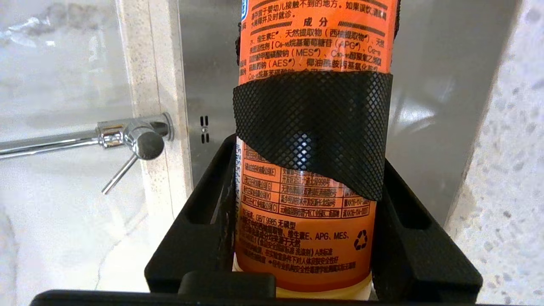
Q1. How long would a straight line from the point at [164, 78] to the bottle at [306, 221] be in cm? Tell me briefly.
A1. roughly 44.2 cm

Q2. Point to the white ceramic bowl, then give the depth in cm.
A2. I can't find the white ceramic bowl in this picture.

